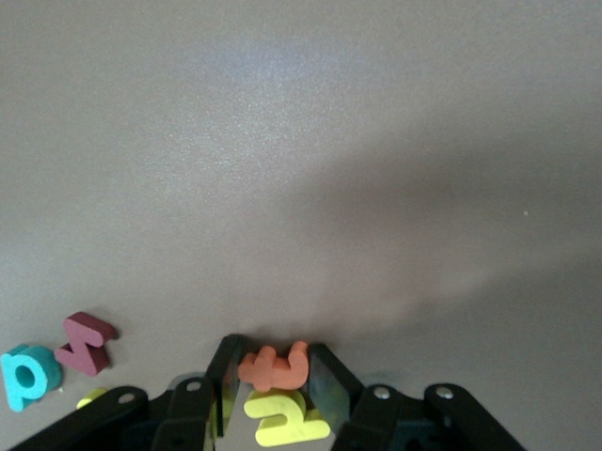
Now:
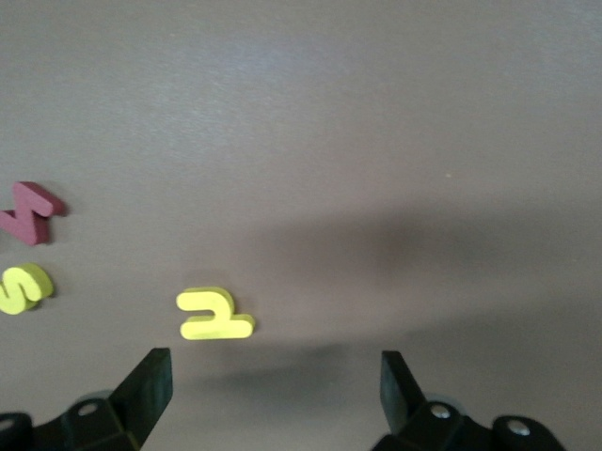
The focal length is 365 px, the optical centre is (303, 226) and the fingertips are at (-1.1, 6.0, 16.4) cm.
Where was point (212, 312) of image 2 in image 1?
[283, 416]
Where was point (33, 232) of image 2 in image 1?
[92, 364]
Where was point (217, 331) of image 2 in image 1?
[292, 434]
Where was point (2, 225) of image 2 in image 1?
[63, 361]
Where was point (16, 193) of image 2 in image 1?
[67, 328]
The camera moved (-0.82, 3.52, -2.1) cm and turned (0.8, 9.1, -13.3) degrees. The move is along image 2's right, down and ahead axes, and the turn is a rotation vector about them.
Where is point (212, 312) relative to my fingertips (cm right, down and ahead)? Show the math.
Match in image 1: (283, 416)
Lens distortion: small
Without the rotation = (283, 416) rotated by (-0.8, -9.1, 13.3) degrees = (178, 412)
Disparity in y = 412 − 312 = 100 px
Pixels from centre = 412 − 226 = 186 px
Depth = (focal length × move down − pixels from centre × move ahead) / disparity = (365 × 3.52 − 186 × (-2.1)) / 100 = (1284.8 − (-390.6)) / 100 = 1675.4 / 100 = 16.8 cm
Right of the camera = (x − centre x) × depth / focal length = (212 − 303) × 16.8 / 365 = -4.2 cm
Down from the camera = (y − centre y) × depth / focal length = (312 − 226) × 16.8 / 365 = 4.0 cm
From the fingertips = (right, down, depth) − fingertips = (-4.2, 4.0, 16.8) − (-1.1, 6.0, 16.4) = (-3.1, -2.0, 0.4) cm
Would the fingertips close on that exact spot? no
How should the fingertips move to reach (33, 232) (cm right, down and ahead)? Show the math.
Match in image 1: (92, 364)
Lens distortion: small
Without the rotation = (92, 364) rotated by (-0.8, -9.1, 13.3) degrees = (-27, 321)
Disparity in y = 321 − 232 = 89 px
Pixels from centre = 321 − 226 = 95 px
Depth = (focal length × move down − pixels from centre × move ahead) / disparity = (365 × 3.52 − 95 × (-2.1)) / 89 = (1284.8 − (-199.5)) / 89 = 1484.3 / 89 = 16.7 cm
Right of the camera = (x − centre x) × depth / focal length = (33 − 303) × 16.7 / 365 = -12.4 cm
Down from the camera = (y − centre y) × depth / focal length = (232 − 226) × 16.7 / 365 = 0.3 cm
From the fingertips = (right, down, depth) − fingertips = (-12.4, 0.3, 16.7) − (-1.1, 6.0, 16.4) = (-11.3, -5.7, 0.3) cm
Would the fingertips close on that exact spot? no
